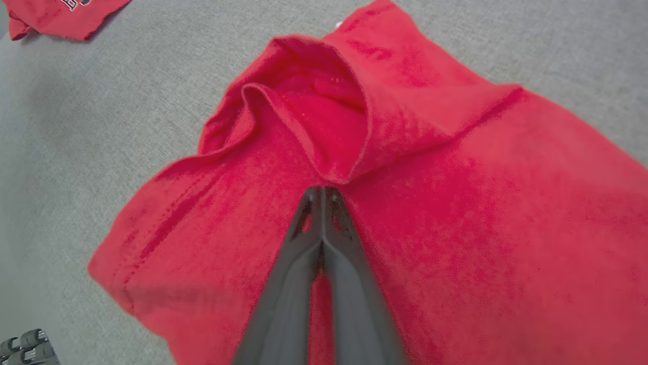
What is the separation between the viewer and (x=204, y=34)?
0.662 ft

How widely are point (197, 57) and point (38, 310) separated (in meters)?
0.187

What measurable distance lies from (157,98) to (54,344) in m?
0.158

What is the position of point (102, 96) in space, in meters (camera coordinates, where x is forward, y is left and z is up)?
(0.209, 0.165, 0.064)

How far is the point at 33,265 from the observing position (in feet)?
0.594

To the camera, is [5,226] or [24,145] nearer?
[5,226]

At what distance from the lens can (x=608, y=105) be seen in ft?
0.387

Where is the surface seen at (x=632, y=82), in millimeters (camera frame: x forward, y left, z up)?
(120, -137, 44)

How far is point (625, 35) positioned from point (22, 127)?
1.376ft

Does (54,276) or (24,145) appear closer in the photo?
(54,276)

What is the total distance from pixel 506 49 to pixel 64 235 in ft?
0.912

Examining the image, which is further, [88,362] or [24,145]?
[24,145]

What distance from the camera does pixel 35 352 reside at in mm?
160

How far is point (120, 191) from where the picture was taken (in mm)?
173

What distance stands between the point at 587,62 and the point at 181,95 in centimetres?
22.2

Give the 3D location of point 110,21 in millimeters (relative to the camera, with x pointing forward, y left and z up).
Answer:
(247, 190, 143)

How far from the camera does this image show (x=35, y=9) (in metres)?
0.268

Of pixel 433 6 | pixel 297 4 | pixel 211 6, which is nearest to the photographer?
pixel 433 6

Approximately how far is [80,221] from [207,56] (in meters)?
0.133

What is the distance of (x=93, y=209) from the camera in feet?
0.577

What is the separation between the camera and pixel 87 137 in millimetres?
200

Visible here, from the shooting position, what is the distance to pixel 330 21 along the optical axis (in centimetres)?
17.6

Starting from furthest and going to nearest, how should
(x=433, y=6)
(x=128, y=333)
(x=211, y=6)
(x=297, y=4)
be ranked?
(x=211, y=6), (x=297, y=4), (x=433, y=6), (x=128, y=333)
